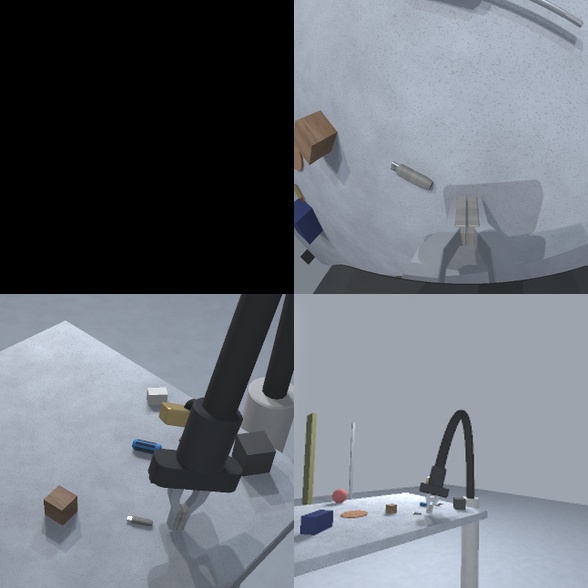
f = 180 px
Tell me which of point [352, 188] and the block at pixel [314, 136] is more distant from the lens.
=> point [352, 188]
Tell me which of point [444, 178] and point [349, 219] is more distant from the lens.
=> point [349, 219]
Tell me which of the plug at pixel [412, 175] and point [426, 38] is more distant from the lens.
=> the plug at pixel [412, 175]
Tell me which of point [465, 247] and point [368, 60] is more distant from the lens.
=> point [465, 247]
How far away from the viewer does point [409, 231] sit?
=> around 187 mm
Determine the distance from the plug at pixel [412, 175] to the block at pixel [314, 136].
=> around 100 mm
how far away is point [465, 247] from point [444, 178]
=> around 90 mm
